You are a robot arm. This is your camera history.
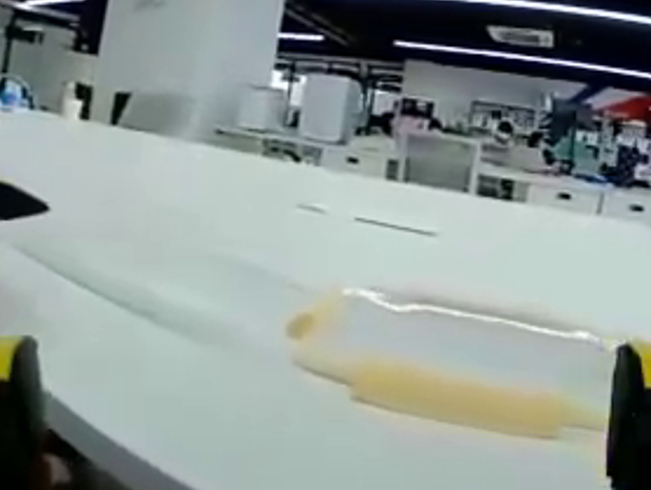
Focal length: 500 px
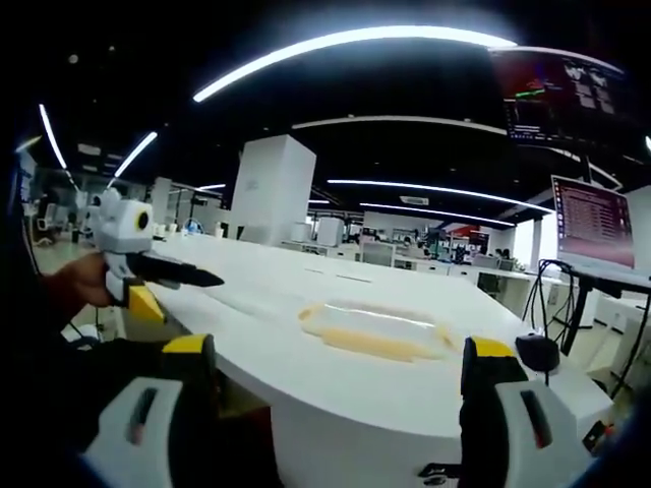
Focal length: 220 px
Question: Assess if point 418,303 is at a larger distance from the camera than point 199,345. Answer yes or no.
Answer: Yes

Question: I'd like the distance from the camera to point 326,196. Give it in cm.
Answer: It's roughly 523.3 centimeters from the lens.

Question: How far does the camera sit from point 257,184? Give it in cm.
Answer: It's 342.8 centimeters away.

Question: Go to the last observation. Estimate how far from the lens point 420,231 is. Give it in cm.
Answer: Roughly 512.6 centimeters from the viewpoint.

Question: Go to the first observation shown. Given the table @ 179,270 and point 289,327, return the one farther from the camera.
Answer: The more distant is the table @ 179,270.

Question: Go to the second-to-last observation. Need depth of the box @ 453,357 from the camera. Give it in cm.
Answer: It's roughly 31.3 centimeters from the lens.

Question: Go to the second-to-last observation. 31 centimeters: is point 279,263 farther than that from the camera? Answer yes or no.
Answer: Yes

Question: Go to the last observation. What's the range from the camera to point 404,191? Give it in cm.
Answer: 499.7 centimeters.

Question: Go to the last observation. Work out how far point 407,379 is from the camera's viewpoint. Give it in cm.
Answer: 17.9 centimeters, roughly.

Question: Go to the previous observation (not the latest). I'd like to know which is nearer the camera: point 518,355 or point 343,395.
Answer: point 343,395

